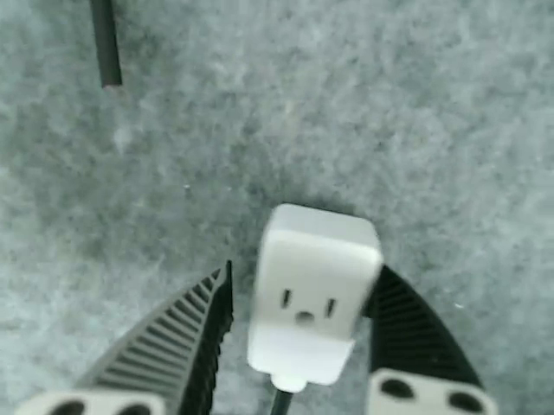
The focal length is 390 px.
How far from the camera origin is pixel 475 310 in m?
0.129

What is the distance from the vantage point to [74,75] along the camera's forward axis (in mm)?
108

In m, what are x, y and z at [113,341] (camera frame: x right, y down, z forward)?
(-0.057, 0.047, 0.139)

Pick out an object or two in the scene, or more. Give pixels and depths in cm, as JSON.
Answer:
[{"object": "grey carpet", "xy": [415, 113], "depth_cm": 10.8}, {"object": "straddled socket", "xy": [312, 286], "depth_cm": 10.2}]

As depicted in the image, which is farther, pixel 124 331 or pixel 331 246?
pixel 124 331

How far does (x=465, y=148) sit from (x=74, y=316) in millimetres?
137

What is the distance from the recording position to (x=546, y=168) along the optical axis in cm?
11.2

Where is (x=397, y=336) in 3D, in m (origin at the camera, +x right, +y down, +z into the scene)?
(0.028, 0.029, 0.089)

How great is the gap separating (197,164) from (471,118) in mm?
78

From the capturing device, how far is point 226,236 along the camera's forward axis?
0.123 metres

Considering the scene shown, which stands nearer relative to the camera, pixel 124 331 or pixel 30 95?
pixel 30 95

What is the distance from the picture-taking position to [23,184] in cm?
12.0

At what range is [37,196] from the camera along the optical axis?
12.1cm

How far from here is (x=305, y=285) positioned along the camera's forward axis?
101 mm

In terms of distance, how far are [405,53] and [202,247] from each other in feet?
0.267

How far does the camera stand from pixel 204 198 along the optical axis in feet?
0.390

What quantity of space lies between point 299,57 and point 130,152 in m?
0.055
